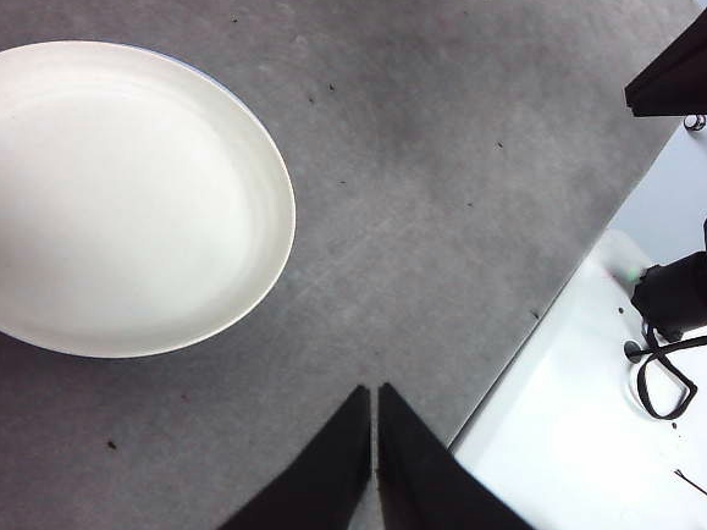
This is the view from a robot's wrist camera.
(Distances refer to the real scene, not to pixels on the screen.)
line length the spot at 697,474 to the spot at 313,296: 36.1 centimetres
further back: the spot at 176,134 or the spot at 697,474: the spot at 697,474
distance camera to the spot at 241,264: 34.5 centimetres
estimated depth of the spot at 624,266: 51.5 centimetres
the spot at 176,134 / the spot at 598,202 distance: 39.3 centimetres
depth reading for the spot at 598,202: 53.3 centimetres
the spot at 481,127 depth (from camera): 50.3 centimetres
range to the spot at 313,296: 37.8 centimetres
